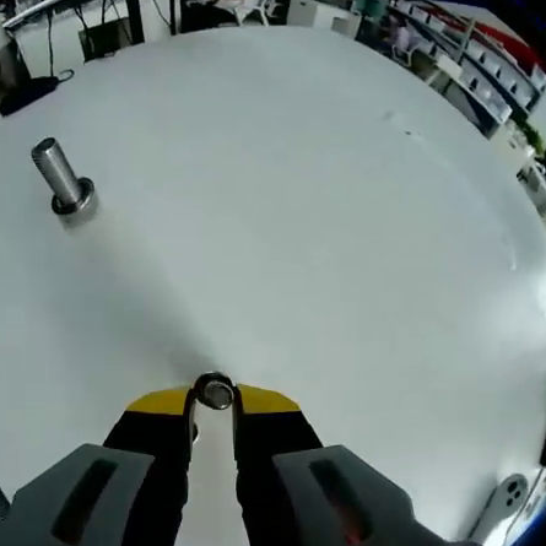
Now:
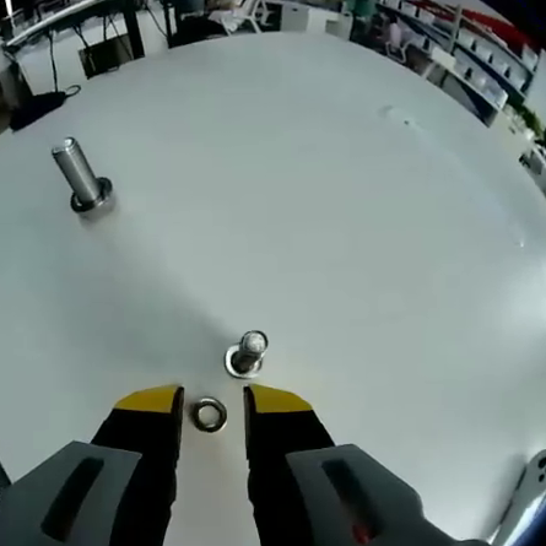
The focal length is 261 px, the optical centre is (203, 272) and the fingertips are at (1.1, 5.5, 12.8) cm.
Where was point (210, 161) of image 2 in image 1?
[200, 163]
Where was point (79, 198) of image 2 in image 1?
[60, 199]
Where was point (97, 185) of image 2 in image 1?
[79, 187]
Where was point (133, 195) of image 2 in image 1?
[116, 197]
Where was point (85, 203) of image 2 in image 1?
[66, 205]
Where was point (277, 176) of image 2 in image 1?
[270, 182]
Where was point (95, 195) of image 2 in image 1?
[76, 197]
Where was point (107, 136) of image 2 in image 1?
[95, 129]
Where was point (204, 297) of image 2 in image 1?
[186, 304]
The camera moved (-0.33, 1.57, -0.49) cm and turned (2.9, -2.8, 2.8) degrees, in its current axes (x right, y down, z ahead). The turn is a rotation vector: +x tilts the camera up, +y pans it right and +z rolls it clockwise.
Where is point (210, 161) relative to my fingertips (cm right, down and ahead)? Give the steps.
Same point in image 1: (200, 163)
Lens distortion: too large to triangulate
Depth by eye ≈ 20.5 cm
Right of the camera ≈ 0.6 cm
Down from the camera ≈ -9.3 cm
Offset = (right, down, depth) - fingertips = (0.6, -9.3, 20.5) - (1.1, 5.5, 12.8) = (-0.5, -14.8, 7.7) cm
Is that point where the fingertips would close? no
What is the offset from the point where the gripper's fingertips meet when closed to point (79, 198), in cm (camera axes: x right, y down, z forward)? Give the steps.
Same point in image 1: (60, 199)
Lens distortion: large, but it mostly cancels out here
With the camera's turn undone = (60, 199) rotated by (-2.9, 2.8, -2.8) degrees = (75, 221)
Shift in y = 221 - 198 = 23 px
Pixels from centre = 221 - 272 = -51 px
Depth = (focal length × move down - pixels from centre × move ahead) / shift = (261 × 1.57 - (-51) × (-0.49)) / 23 = (409.77 - 24.99) / 23 = 384.78 / 23 = 16.7 cm
Right of the camera ≈ -9.0 cm
Down from the camera ≈ -5.3 cm
Offset = (right, down, depth) - fingertips = (-9.0, -5.3, 16.7) - (1.1, 5.5, 12.8) = (-10.1, -10.8, 3.9) cm
Is that point where the fingertips would close? no
